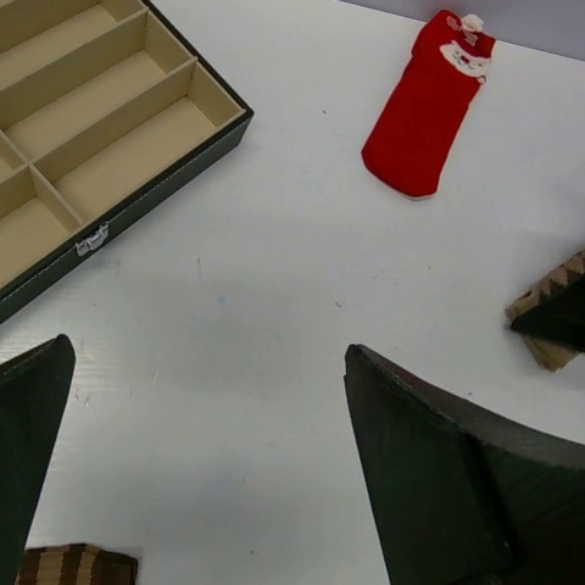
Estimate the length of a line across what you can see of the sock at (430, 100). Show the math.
Real span ≈ 8.0 cm
Edges: (398, 85), (464, 117)
Span in the image = sqrt((464 - 398)^2 + (117 - 85)^2) = 73 px
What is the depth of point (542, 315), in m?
0.413
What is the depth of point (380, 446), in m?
0.115
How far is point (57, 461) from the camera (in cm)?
33.1
